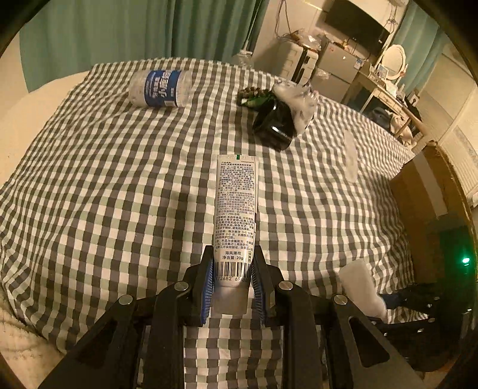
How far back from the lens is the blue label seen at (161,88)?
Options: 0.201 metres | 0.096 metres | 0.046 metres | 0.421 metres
0.201 metres
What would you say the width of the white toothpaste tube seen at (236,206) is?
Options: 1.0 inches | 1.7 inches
1.0 inches
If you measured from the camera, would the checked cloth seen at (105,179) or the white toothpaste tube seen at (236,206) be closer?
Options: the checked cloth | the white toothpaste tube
the white toothpaste tube
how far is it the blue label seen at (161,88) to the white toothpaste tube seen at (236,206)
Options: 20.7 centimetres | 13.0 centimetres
20.7 centimetres
